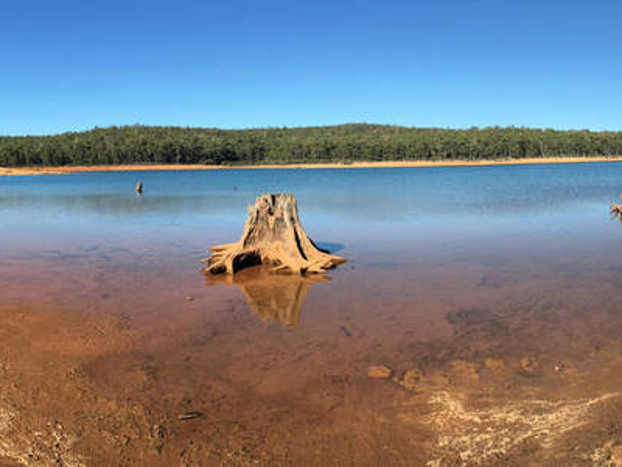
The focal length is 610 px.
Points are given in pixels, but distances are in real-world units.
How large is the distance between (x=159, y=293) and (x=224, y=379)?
3.80m

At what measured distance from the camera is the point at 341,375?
18.9 feet

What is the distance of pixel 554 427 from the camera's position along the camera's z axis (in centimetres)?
460

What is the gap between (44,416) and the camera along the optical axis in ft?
15.6

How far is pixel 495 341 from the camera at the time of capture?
677 cm

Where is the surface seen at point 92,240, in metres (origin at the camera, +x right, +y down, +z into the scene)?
(-5.52, 0.18, 15.16)

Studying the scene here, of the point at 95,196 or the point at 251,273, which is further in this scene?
the point at 95,196

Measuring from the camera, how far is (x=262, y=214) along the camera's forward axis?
11.9 meters

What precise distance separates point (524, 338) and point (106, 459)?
4.67 m

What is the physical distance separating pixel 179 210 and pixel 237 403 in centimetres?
2020

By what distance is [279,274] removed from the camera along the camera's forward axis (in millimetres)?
10915

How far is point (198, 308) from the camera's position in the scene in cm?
824

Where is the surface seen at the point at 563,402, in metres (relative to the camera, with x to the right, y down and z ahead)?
(2.06, 1.38, 5.07)

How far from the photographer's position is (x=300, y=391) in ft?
17.7

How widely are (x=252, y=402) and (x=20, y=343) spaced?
119 inches

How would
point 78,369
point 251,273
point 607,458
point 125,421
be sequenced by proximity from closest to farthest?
point 607,458
point 125,421
point 78,369
point 251,273

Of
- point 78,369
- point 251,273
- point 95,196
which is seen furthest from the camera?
point 95,196

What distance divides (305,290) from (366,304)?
4.38 feet

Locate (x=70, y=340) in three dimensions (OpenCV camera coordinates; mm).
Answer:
(-2696, 1192, 6728)

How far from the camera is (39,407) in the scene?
4.92 meters

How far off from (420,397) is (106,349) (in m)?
3.34

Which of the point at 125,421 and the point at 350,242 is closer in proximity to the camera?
the point at 125,421

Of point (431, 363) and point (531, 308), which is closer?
point (431, 363)
